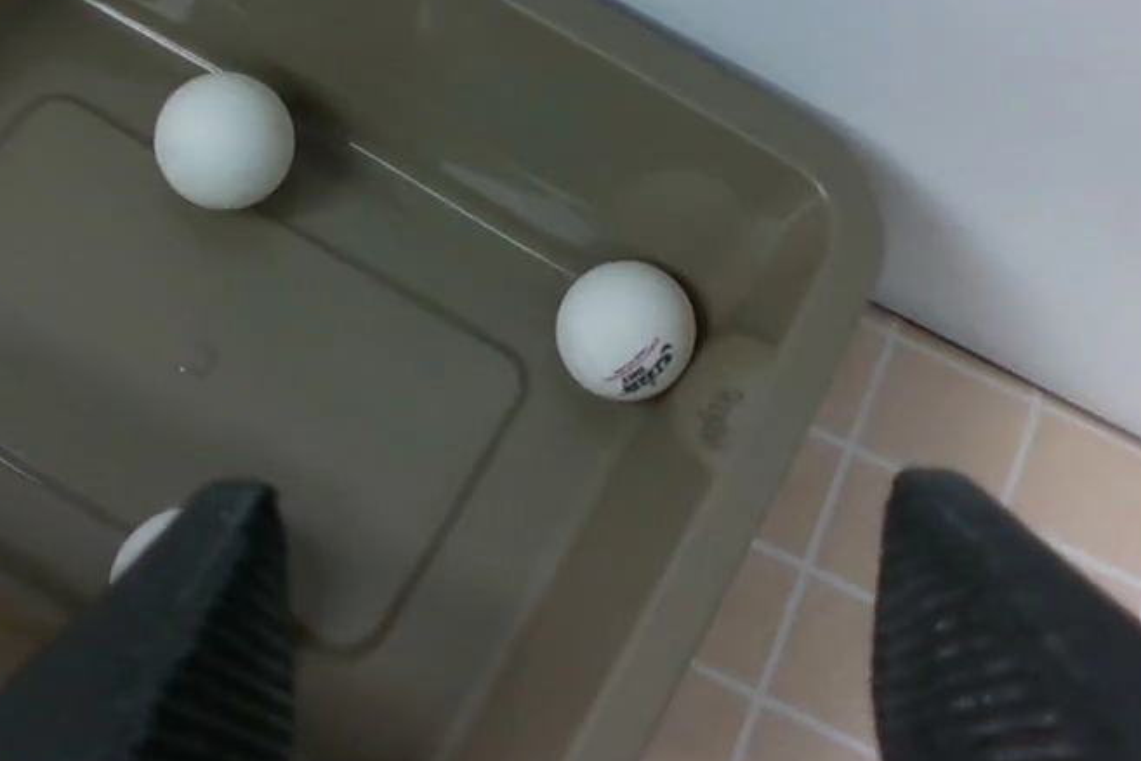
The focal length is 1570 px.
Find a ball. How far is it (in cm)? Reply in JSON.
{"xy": [226, 120], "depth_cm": 44.9}
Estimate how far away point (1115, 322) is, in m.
0.455
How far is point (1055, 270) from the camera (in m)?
0.448
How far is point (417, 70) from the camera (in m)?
0.470
